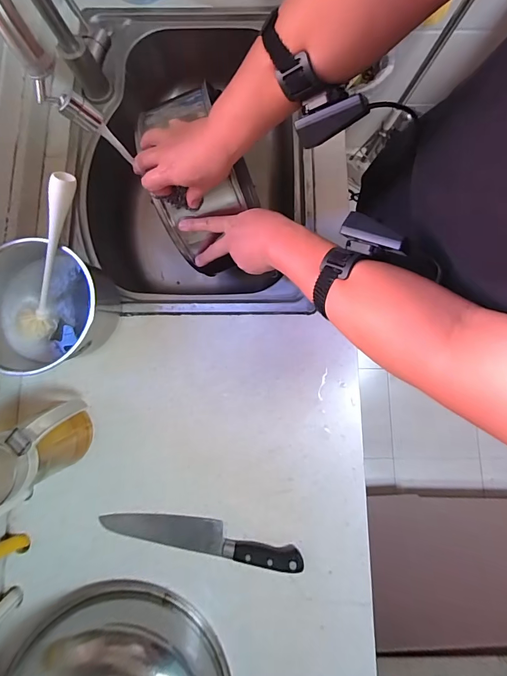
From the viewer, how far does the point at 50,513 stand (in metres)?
0.615

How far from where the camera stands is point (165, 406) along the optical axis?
604 mm

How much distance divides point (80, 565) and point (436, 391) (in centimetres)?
56.6

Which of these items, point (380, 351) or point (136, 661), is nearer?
point (380, 351)

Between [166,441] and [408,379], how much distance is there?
417 mm

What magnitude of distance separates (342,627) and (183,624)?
0.216 m

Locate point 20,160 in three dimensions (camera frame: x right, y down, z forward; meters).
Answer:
(-0.392, -0.303, 0.571)

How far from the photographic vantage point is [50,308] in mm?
544

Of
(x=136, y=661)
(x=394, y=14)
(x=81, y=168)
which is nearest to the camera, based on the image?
(x=394, y=14)

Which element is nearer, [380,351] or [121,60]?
[380,351]

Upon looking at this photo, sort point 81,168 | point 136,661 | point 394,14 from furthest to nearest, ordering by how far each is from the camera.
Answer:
point 81,168
point 136,661
point 394,14

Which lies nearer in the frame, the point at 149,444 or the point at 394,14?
the point at 394,14

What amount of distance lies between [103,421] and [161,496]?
0.143m

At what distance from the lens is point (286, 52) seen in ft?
0.904

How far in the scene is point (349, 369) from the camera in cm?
60.1

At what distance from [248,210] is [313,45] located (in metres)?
0.233

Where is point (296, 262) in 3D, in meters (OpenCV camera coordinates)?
(0.049, -0.089, 0.397)

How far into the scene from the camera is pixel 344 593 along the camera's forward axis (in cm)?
58.8

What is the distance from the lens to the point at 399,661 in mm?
631

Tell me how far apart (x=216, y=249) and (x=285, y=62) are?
27.4 cm

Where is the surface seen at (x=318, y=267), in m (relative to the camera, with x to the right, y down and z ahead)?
(0.068, -0.077, 0.367)

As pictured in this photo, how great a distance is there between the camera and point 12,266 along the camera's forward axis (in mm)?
545

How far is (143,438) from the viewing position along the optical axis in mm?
608
